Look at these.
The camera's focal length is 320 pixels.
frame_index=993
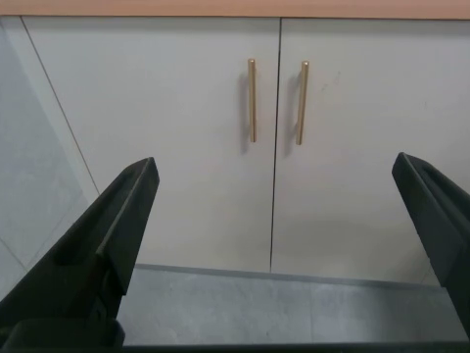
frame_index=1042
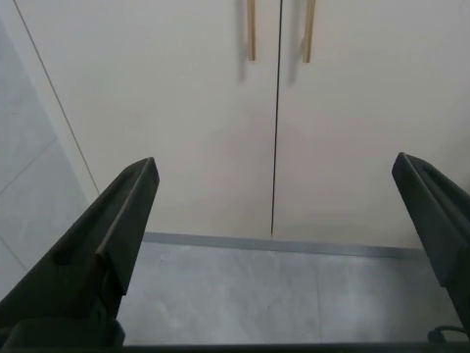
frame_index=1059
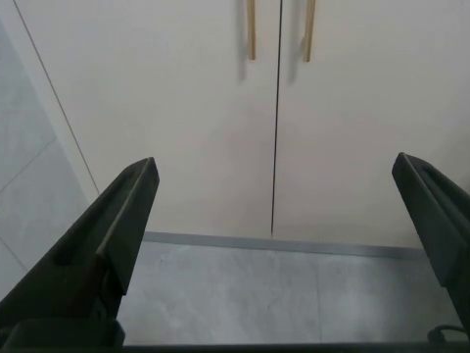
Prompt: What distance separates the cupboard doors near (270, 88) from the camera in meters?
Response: Looks like 0.514 m.

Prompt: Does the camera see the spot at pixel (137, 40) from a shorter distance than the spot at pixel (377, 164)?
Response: Yes.

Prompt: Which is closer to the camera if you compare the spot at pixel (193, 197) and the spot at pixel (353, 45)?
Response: the spot at pixel (353, 45)

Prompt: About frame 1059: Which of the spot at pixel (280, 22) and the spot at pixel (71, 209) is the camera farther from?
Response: The spot at pixel (71, 209) is deeper.

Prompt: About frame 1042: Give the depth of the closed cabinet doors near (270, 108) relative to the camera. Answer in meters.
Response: About 0.537 m.

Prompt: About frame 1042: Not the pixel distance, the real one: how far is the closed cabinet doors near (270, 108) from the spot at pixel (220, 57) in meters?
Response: The distance is about 0.116 m.

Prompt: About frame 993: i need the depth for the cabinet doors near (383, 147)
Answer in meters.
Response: 0.547 m from the camera.

